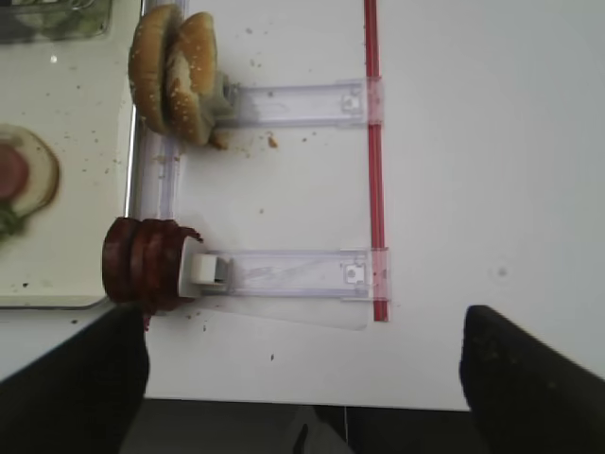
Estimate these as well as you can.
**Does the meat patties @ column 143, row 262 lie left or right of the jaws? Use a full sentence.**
Aligning the TCP with the meat patties @ column 143, row 262 requires a shift to the left.

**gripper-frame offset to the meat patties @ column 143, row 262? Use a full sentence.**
It's 100 millimeters to the left, 61 millimeters down and 158 millimeters forward.

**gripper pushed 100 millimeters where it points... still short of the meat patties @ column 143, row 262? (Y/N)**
Y

